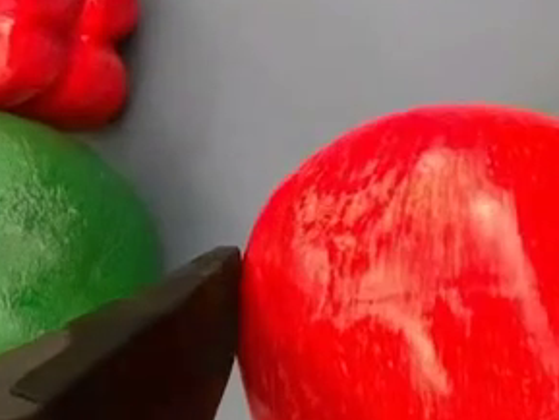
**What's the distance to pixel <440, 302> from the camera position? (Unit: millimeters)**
I'd estimate 80 mm.

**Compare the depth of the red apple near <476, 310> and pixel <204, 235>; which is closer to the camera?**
The red apple near <476, 310>, I think.

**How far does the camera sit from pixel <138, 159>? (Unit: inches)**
Looks like 8.6 in.

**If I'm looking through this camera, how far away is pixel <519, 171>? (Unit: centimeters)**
Its depth is about 8.1 cm.

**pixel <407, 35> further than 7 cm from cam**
yes

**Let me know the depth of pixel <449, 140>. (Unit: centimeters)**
Roughly 8.6 cm.

